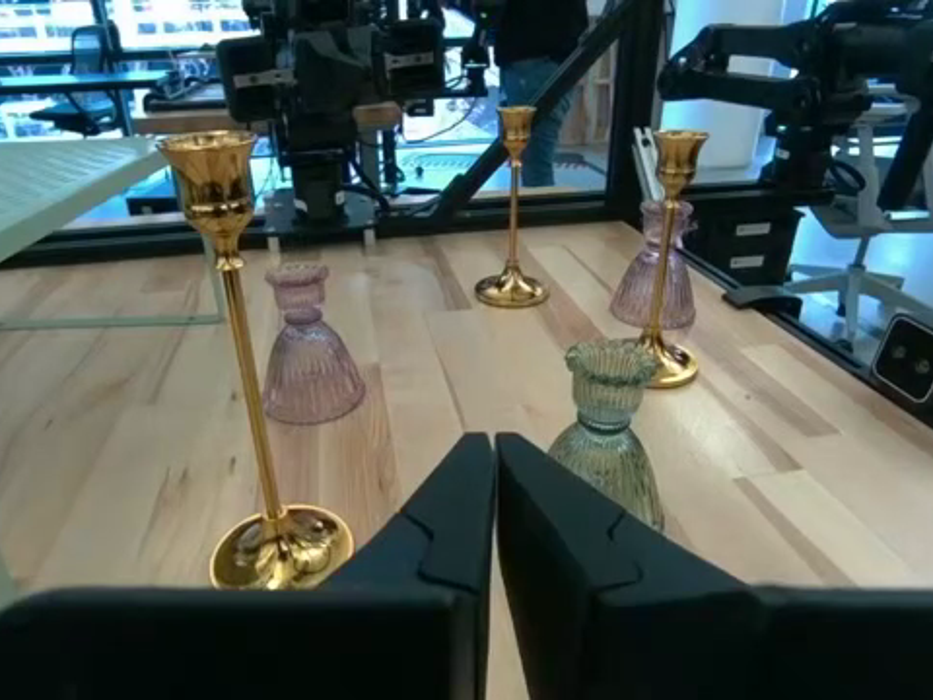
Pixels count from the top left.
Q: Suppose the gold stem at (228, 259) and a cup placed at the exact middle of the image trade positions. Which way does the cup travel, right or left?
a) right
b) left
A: b
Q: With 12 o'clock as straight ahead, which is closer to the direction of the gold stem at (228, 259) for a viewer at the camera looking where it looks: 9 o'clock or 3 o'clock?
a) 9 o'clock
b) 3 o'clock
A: a
